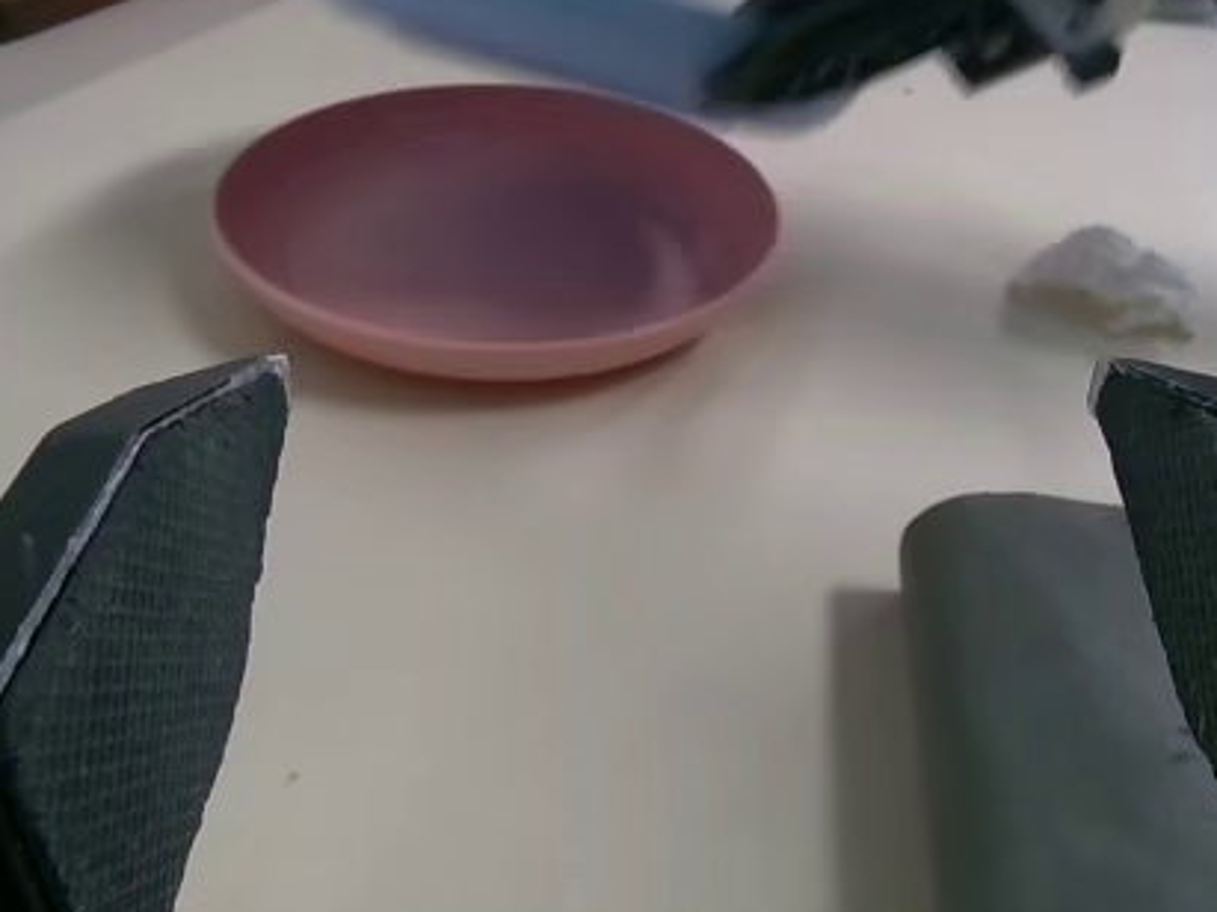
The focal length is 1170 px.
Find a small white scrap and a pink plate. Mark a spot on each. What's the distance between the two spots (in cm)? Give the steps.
Small white scrap: at (1097, 282), depth: about 38.6 cm
Pink plate: at (655, 229), depth: about 42.0 cm
Offset in the image plane: about 14.6 cm
Depth offset = 42.0 - 38.6 = 3.4 cm
Distance = sqrt(offset in the image plane^2 + depth offset^2) = sqrt(14.6^2 + 3.4^2) = 15.0 cm
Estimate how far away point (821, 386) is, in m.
0.351
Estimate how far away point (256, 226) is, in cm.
38.6
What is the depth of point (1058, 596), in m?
0.236
